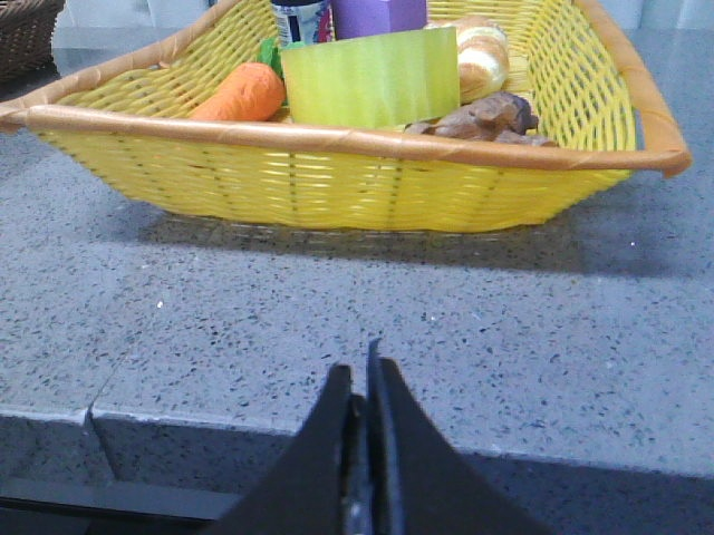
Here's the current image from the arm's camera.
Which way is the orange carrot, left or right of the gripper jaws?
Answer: Left
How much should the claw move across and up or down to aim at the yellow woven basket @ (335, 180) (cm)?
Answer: Left by 1.2 cm, up by 1.6 cm
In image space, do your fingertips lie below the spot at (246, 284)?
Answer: Yes
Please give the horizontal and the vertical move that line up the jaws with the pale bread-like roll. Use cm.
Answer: Right by 8.6 cm, up by 6.4 cm
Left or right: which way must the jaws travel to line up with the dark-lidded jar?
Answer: Left
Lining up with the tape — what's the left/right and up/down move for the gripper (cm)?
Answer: Right by 0.4 cm, up by 5.6 cm
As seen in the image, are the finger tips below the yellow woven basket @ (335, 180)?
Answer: Yes
